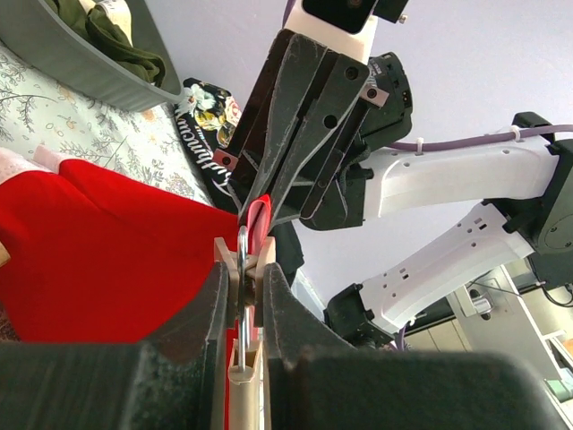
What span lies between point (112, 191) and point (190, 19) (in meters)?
0.556

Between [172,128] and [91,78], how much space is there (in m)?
0.220

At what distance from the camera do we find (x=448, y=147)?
38.5cm

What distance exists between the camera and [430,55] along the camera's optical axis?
0.683 metres

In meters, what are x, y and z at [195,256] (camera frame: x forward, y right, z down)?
(0.189, -0.046, 0.021)

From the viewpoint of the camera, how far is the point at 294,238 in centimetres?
72.6

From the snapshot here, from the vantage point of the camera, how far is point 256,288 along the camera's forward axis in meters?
0.128

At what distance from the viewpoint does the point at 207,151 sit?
58.4 cm

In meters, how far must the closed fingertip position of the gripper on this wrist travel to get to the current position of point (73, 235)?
0.094

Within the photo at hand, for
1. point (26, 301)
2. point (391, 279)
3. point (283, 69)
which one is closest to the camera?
point (26, 301)

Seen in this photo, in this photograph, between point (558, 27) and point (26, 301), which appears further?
point (558, 27)

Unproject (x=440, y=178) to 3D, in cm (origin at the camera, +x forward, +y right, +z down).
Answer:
(37.5, 14.4, -3.4)

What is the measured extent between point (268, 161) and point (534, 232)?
345 mm

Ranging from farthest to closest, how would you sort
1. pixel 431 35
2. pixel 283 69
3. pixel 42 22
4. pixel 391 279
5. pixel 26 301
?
pixel 431 35 > pixel 391 279 > pixel 42 22 > pixel 283 69 > pixel 26 301

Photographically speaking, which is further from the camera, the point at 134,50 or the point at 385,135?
the point at 134,50

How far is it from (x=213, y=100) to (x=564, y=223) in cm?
48.6

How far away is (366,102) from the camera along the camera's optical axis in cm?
25.3

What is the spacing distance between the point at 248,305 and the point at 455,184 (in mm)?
310

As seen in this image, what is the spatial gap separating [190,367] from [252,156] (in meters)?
0.208

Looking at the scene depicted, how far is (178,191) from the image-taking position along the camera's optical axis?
1.632 feet

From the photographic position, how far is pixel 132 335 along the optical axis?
182mm

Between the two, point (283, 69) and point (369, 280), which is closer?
point (283, 69)

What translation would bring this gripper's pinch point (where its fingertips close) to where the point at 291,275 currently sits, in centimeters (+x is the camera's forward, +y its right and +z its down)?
(55.0, 2.3, 8.8)

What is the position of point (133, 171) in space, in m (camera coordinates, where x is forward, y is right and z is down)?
(0.418, -0.171, -0.049)

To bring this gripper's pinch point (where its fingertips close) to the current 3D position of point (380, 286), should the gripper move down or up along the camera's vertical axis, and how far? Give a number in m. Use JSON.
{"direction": "down", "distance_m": 0.072}

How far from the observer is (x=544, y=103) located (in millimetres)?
730

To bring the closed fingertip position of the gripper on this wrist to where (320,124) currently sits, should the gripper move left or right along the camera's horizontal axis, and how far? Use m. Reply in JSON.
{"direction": "right", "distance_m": 0.034}
